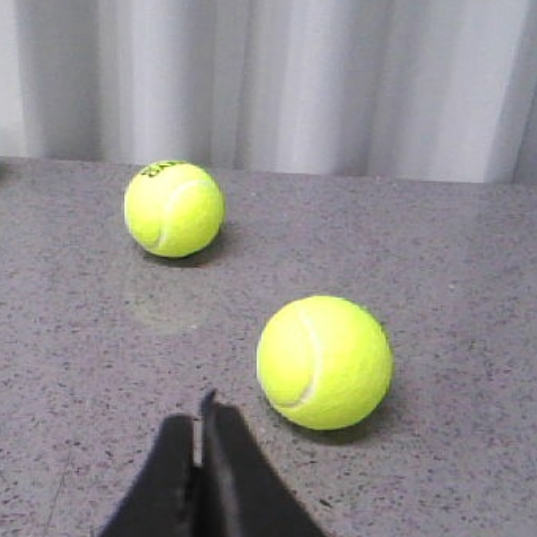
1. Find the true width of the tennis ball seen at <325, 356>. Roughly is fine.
7 centimeters
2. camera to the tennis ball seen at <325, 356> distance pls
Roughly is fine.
37 centimeters
